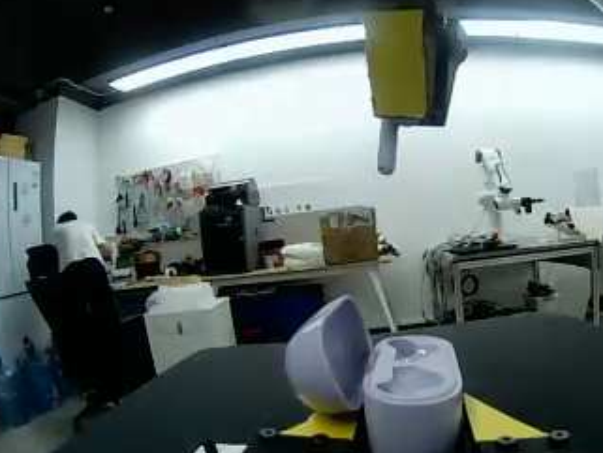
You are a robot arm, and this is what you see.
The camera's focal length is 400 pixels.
- I'm checking: the surface at (168,31) further than 2m from the camera? Answer yes or no.
- yes
- Estimate, in the real 3D scene, the distance from the surface at (168,31) to the small white earbud at (387,145). Roughly is fine. Reply in plain English.
- They're about 3.8m apart.
- What's the range from the camera to the surface at (532,138)? Roughly is fine. Reply in plain English.
- Somewhere near 2.8m.
- Is the small white earbud at (387,145) farther from the camera than the surface at (401,247), or is it the other way around? Reply in plain English.
- The surface at (401,247) is deeper.
